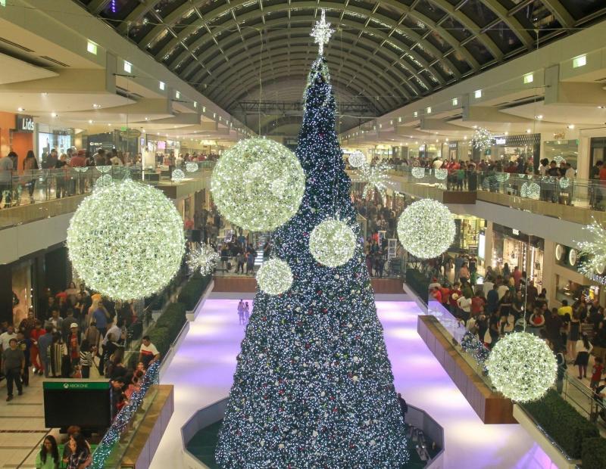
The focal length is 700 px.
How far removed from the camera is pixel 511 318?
1599cm

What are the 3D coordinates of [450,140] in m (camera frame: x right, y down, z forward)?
(8.05, -5.15, 38.06)

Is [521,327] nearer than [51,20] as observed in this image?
No

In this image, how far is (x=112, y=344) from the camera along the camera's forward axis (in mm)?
10664

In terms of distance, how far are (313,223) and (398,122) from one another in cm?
2898

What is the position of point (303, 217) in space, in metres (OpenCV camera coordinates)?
(0.00, -0.22, 9.13)

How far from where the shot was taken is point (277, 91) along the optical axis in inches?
2295

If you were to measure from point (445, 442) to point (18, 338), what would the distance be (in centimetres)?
767

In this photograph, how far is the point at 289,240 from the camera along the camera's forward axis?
9180 millimetres

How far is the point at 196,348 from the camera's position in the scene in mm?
19812

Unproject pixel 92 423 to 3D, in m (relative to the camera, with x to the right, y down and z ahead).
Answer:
(-2.47, 2.23, 8.17)

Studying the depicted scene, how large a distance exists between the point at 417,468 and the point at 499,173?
916 cm

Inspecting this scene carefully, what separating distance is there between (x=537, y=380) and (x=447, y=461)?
4.32 metres

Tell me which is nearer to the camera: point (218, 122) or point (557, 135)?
point (557, 135)

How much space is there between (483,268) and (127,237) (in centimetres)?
2119

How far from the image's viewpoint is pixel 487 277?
19188 millimetres

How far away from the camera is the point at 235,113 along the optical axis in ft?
188

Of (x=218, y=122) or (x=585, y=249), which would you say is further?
(x=218, y=122)

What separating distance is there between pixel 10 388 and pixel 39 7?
5332 mm

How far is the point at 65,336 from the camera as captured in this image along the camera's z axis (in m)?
11.6

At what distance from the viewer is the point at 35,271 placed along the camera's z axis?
17141 millimetres

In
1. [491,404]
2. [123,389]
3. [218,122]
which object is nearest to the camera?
[123,389]

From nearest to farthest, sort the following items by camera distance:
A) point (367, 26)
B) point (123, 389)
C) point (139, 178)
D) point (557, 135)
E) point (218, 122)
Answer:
point (123, 389) < point (139, 178) < point (557, 135) < point (367, 26) < point (218, 122)
